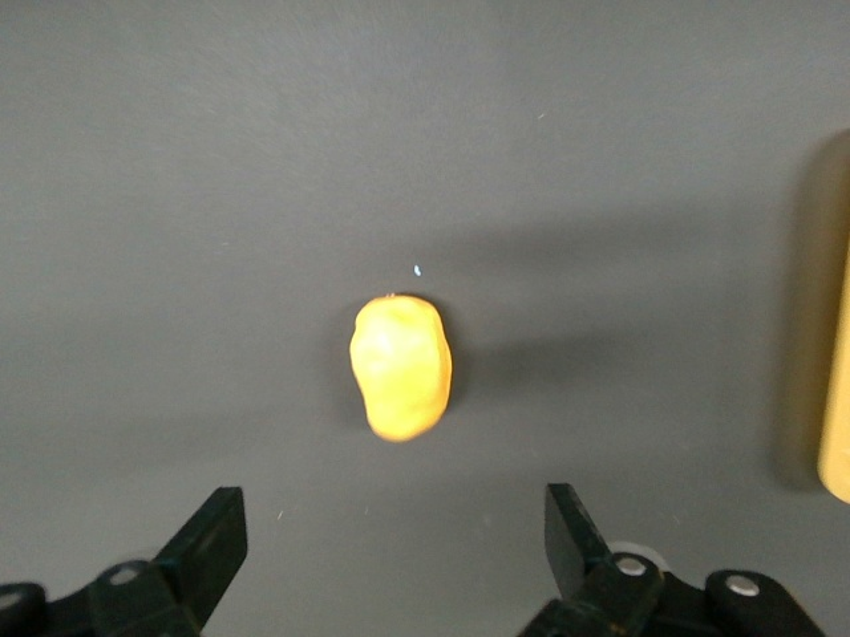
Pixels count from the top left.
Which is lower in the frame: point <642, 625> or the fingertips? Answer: point <642, 625>
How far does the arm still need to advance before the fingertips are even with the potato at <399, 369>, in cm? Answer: 14.2 cm
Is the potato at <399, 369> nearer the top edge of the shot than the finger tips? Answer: yes
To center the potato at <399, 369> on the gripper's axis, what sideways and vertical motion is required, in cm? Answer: left 0.8 cm / up 2.3 cm
